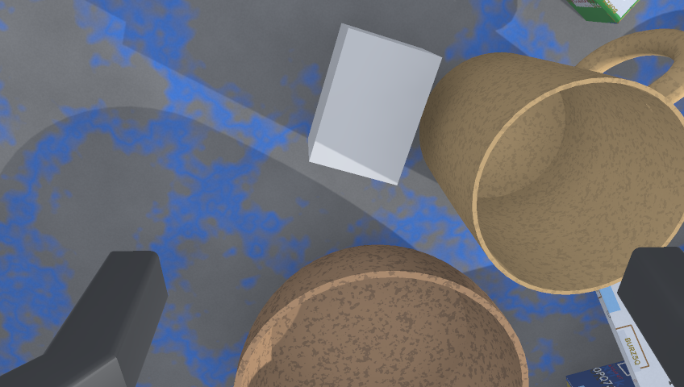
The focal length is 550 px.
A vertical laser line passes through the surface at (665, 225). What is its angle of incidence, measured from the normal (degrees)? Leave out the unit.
90
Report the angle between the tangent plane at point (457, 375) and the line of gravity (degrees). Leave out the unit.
28
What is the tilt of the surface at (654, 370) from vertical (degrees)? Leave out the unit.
49
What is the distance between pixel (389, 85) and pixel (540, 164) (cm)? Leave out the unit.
10
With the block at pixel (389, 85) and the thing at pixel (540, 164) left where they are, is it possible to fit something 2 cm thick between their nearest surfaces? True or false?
False
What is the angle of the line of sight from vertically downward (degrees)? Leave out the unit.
20
